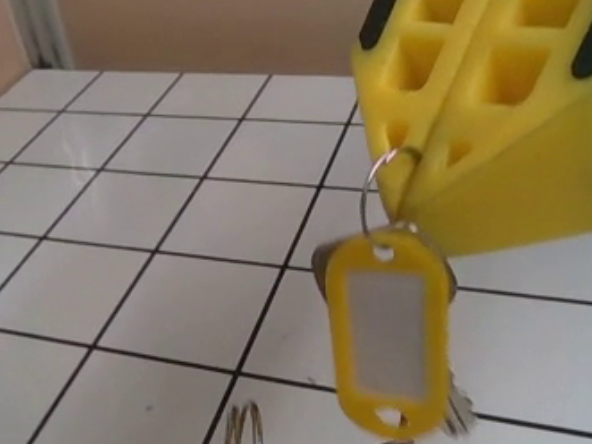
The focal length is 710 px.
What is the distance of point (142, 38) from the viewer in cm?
85.1

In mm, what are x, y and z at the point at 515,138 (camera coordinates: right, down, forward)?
(34, -13, 117)

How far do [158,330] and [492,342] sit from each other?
0.20m

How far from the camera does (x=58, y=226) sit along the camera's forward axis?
55.6cm

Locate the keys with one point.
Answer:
(458,414)

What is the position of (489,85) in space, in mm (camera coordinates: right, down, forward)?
(33, -23, 127)

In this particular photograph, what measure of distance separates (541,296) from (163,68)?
570mm

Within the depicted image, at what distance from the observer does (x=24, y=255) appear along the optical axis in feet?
1.73

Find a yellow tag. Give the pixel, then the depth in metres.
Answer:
(385, 333), 0.129 metres

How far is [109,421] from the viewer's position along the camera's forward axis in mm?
393

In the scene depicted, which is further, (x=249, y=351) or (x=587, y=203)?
(x=249, y=351)

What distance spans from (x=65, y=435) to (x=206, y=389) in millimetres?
86

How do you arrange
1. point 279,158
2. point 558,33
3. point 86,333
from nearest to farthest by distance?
point 558,33 → point 86,333 → point 279,158

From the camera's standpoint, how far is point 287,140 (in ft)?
2.07

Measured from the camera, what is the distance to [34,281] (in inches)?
19.71

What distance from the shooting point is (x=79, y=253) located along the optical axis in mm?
525

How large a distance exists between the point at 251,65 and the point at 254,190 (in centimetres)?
30.3

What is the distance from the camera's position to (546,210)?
0.13 m

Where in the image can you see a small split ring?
(390, 188)

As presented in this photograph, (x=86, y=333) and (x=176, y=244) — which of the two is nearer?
(x=86, y=333)
